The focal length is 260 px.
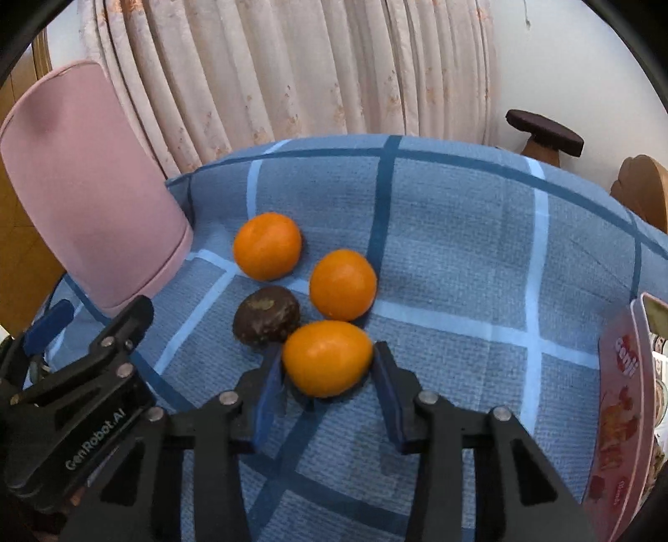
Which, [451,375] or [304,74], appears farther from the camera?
[304,74]

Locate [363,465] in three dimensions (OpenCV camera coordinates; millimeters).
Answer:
(17, 81, 93)

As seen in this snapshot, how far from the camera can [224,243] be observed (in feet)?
0.703

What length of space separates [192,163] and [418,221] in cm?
79.2

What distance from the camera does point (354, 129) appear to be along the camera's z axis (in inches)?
38.50

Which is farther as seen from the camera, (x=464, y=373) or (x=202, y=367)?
(x=202, y=367)

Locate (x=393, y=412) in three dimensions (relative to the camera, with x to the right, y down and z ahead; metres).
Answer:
(0.022, 0.041, 0.073)

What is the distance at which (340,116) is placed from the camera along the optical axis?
2.884 feet

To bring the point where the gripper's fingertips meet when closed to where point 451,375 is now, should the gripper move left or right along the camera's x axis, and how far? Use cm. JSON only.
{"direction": "right", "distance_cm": 6.1}

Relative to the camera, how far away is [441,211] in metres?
0.138

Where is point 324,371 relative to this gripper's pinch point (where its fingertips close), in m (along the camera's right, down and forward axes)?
(-0.002, -0.002, -0.030)

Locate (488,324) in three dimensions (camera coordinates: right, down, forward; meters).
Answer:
(0.089, 0.021, 0.118)

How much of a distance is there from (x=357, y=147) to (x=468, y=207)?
87mm

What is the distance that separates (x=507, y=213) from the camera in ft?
0.395

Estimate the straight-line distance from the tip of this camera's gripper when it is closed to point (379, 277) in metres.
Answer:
0.057

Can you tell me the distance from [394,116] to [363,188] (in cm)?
110.3

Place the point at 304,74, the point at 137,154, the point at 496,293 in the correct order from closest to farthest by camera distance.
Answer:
the point at 496,293 → the point at 137,154 → the point at 304,74

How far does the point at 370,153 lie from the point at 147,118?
73.8 centimetres

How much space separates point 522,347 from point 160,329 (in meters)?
0.238

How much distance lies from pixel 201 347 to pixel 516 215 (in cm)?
21.3

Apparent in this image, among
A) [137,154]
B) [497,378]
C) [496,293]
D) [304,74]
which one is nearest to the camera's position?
[497,378]

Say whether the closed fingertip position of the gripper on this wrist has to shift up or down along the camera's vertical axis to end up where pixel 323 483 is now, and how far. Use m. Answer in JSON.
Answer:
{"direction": "down", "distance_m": 0.052}

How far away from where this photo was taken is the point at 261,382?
0.274 feet

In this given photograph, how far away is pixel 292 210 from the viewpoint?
0.592 ft

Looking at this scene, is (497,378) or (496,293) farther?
(496,293)

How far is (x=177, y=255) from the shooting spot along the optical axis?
0.688 feet

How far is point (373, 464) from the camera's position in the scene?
0.303ft
